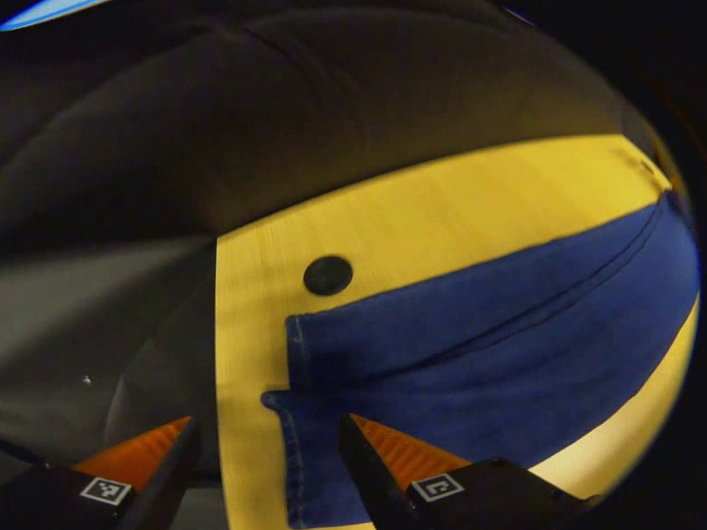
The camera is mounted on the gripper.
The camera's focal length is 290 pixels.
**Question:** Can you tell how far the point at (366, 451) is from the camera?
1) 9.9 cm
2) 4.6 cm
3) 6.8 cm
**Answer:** 1

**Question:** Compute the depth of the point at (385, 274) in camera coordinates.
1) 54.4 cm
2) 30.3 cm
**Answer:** 2

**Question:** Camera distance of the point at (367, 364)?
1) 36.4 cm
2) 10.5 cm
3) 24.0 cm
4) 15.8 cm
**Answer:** 3

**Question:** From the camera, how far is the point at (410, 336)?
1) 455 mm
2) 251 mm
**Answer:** 2

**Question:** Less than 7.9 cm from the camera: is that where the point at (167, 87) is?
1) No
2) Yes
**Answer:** 1

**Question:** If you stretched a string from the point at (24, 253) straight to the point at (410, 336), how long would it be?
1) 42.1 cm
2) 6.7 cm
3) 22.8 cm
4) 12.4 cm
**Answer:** 1

